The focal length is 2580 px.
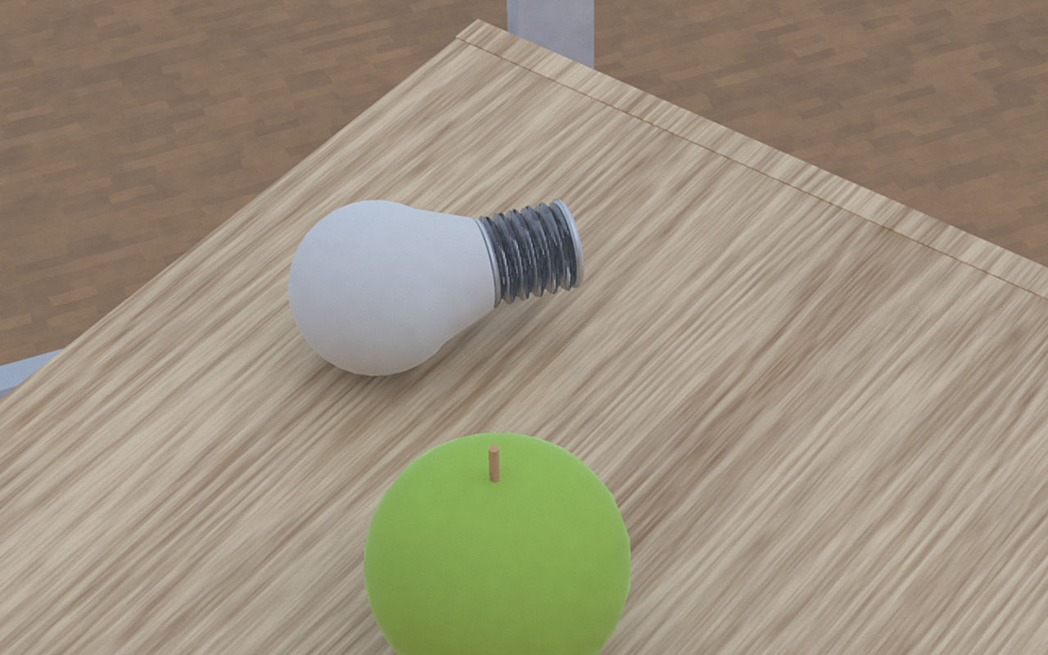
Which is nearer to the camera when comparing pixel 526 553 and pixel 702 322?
pixel 526 553

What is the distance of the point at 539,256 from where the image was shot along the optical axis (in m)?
0.70

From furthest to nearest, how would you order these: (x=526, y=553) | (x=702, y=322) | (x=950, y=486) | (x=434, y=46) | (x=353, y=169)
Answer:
(x=434, y=46) → (x=353, y=169) → (x=702, y=322) → (x=950, y=486) → (x=526, y=553)

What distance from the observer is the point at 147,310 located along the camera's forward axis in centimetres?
72.9

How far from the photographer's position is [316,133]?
3.15 m

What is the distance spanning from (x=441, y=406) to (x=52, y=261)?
2.34 meters

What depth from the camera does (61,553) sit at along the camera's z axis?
0.66 meters

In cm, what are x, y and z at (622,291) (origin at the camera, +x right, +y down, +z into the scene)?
(2.8, -1.0, 73.2)

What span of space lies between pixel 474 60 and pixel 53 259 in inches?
87.94

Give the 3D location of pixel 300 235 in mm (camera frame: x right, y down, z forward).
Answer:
(-65, -27, 752)

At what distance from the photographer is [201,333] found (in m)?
0.72

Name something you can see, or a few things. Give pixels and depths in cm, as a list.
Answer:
- bulb [421, 277]: 67.9 cm

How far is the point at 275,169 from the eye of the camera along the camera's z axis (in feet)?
10.16

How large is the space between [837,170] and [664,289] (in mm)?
2376

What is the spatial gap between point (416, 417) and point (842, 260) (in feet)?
0.44

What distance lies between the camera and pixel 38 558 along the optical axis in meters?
0.66

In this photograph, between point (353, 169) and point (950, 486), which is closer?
point (950, 486)

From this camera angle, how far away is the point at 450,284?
686mm
